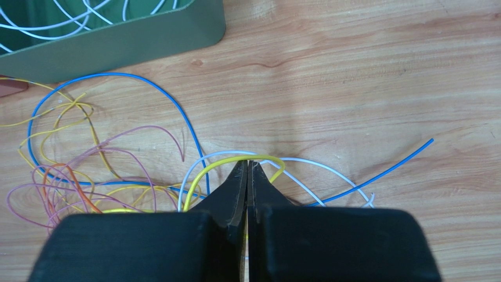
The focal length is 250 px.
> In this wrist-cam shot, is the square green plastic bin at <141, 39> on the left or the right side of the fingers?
Left
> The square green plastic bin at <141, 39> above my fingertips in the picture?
Yes
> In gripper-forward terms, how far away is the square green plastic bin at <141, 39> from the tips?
About 3.0 in
